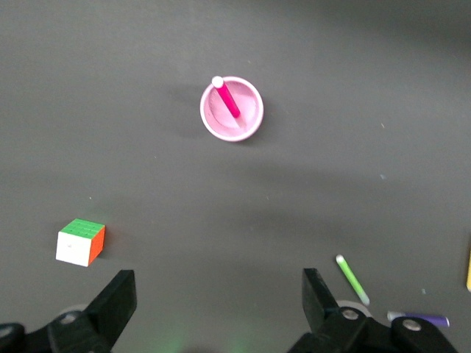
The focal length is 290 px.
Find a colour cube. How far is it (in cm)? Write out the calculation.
Position in the image: (81, 239)
Edges: (58, 237), (102, 247)
Span in pixels = sqrt((102 - 58)^2 + (247 - 237)^2) = 45 px
True span ≈ 8.4 cm
Depth = focal length * true span / span in pixels = 290 * 8.4 / 45 = 54.1 cm
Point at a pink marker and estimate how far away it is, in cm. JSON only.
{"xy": [218, 82], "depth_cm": 38.0}
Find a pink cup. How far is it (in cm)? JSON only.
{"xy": [249, 106], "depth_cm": 49.7}
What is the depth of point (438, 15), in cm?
45.4
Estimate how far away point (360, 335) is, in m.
0.094
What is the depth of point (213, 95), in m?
0.471
